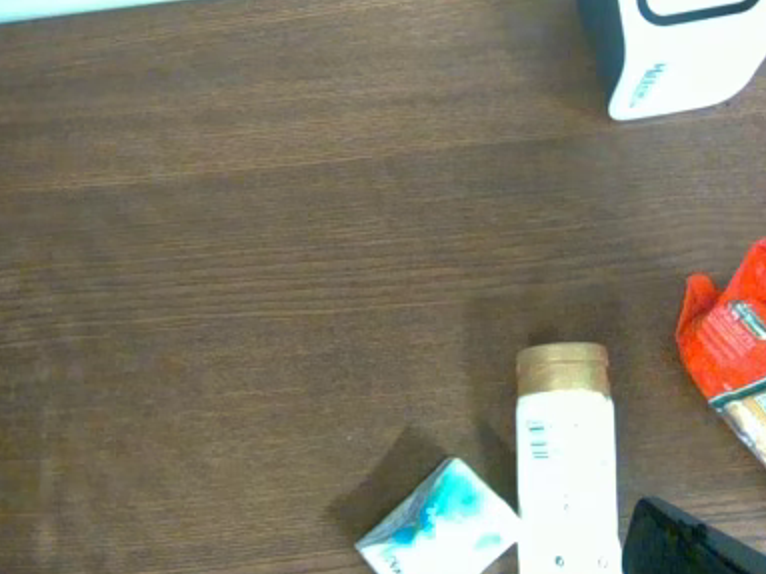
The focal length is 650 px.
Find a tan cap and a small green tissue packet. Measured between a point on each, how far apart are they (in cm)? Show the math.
Tan cap: pixel (559, 367), depth: about 35.3 cm
Small green tissue packet: pixel (449, 531), depth: about 33.4 cm
Offset across the image: about 10.5 cm
Depth offset = 35.3 - 33.4 = 1.9 cm
Straight-line distance = sqrt(offset across the image^2 + depth offset^2) = sqrt(10.5^2 + 1.9^2) = 10.7 cm
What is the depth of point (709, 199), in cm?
41.3
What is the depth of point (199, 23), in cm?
47.8
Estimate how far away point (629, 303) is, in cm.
39.7
